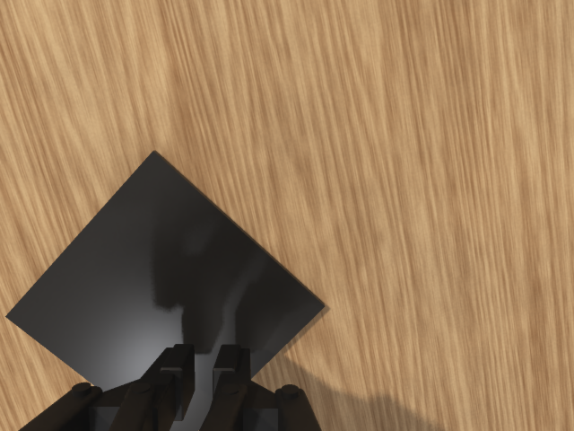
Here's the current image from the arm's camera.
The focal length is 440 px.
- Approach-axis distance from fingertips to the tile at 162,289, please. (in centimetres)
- Looks like 0.9 centimetres.
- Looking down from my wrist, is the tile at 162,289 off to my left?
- yes
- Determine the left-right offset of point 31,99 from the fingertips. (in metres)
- I'd say 0.054 metres to the left.
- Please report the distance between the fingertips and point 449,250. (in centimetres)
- approx 9.0 centimetres
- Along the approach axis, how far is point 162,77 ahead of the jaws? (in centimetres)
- About 0.8 centimetres, forward only.
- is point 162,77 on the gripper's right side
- no
